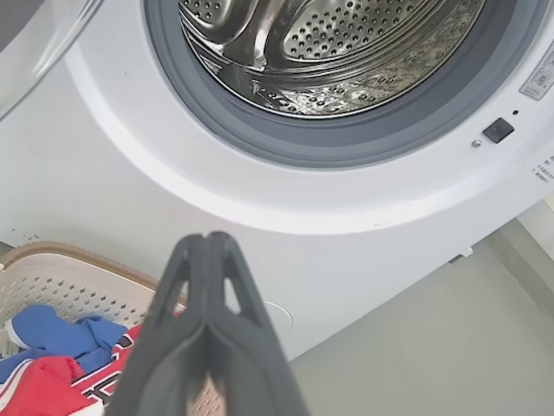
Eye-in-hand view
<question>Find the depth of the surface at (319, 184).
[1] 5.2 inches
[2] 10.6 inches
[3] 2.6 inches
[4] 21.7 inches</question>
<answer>[4] 21.7 inches</answer>
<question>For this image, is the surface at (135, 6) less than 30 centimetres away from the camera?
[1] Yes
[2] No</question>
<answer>[2] No</answer>
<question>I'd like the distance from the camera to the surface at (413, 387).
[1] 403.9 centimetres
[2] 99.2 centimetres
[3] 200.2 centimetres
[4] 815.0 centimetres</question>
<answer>[2] 99.2 centimetres</answer>
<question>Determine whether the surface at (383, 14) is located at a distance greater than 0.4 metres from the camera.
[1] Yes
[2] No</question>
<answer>[1] Yes</answer>
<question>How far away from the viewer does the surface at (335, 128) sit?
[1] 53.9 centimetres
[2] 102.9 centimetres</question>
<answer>[1] 53.9 centimetres</answer>
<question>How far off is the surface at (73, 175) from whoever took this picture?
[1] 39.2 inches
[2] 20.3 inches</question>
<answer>[2] 20.3 inches</answer>
